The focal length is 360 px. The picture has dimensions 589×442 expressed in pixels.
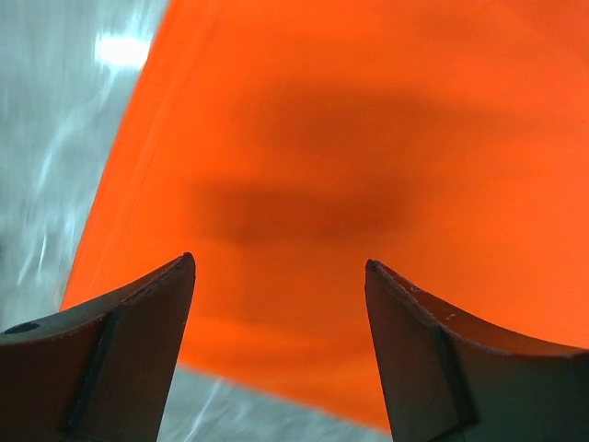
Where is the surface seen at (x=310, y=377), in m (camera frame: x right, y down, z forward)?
(0.012, 0.104, 0.242)

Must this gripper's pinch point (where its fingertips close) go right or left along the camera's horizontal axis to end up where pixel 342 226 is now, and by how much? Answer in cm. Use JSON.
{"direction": "right", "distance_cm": 3.4}

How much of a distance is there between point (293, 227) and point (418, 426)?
131 mm

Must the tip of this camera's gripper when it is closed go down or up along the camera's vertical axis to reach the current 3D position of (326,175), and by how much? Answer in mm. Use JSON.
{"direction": "up", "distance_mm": 44}

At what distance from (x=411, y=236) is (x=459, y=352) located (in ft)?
0.51

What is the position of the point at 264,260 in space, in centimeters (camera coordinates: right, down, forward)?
(-1.7, 2.1, 21.0)

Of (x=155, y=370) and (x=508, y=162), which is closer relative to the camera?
(x=155, y=370)

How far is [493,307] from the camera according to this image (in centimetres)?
23.8

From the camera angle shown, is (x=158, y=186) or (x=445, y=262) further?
(x=445, y=262)

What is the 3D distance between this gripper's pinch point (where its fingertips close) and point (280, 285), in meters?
0.07

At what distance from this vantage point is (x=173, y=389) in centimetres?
23.7

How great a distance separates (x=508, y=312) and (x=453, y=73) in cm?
16.1

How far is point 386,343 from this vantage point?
11.6 cm

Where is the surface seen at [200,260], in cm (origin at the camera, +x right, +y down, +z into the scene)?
(-5.3, 2.1, 20.7)

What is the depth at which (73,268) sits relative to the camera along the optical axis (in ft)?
0.67

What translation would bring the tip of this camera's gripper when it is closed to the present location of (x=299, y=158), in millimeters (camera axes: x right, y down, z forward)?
(9, -52, 43)

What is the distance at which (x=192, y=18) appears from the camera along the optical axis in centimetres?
16.7

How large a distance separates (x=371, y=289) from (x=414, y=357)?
5.0 centimetres

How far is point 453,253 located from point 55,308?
9.49 inches

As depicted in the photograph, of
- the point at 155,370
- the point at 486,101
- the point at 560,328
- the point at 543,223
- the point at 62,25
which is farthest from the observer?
the point at 560,328

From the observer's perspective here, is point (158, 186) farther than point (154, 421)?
Yes

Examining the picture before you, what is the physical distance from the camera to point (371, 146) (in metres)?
0.19

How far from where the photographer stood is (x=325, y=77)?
180 millimetres

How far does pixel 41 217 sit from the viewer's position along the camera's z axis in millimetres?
192

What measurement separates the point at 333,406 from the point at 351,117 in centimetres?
19.6

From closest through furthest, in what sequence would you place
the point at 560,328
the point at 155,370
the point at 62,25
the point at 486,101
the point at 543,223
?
the point at 155,370, the point at 62,25, the point at 486,101, the point at 543,223, the point at 560,328

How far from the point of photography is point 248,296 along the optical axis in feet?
0.71
